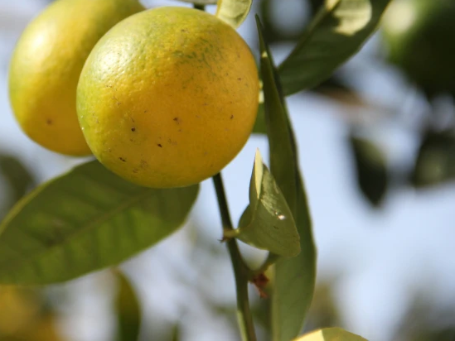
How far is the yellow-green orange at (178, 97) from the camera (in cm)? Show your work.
Edge pixels: (75, 97), (259, 97)
True size: about 5.4 cm
Size in pixels = 259 - 75 = 184 px
Focal length: about 1330 px
Depth = focal length * true size / size in pixels = 1330 * 5.4 / 184 = 39.0 cm
